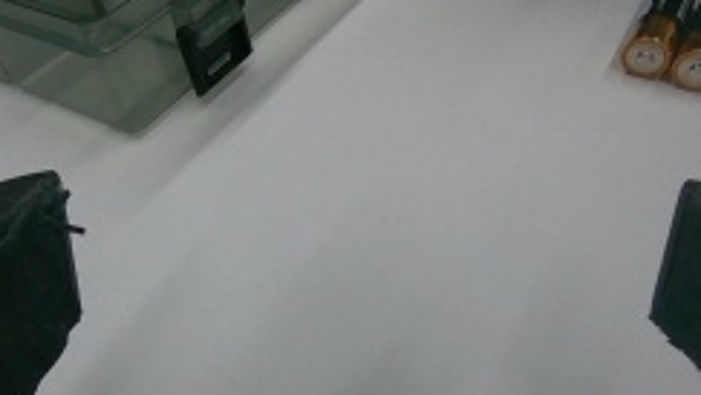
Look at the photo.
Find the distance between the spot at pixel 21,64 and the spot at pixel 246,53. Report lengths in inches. 3.0
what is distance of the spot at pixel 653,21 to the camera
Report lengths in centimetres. 20.4
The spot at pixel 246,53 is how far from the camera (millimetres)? 220
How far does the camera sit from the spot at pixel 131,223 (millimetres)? 176
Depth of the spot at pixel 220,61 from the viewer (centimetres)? 20.9
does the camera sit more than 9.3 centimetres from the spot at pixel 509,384 yes
